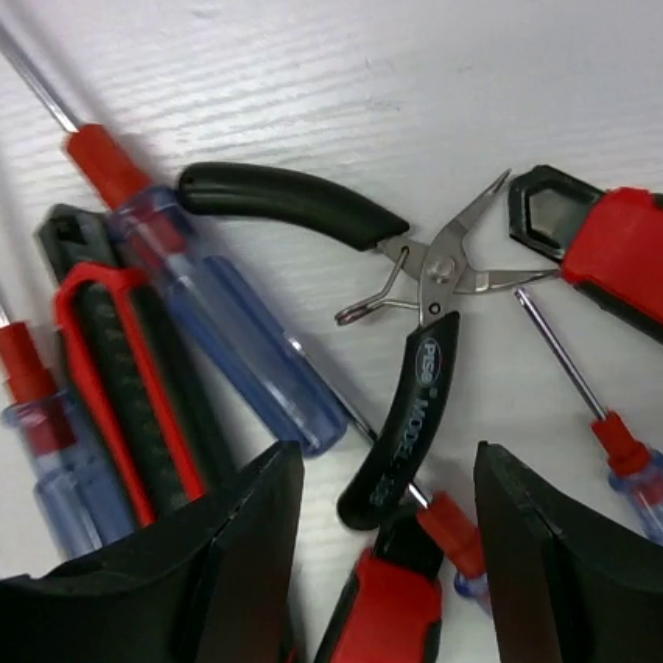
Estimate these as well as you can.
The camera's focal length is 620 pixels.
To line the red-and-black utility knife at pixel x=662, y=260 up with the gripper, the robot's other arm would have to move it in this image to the left.
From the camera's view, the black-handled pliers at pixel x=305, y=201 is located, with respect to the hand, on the left.
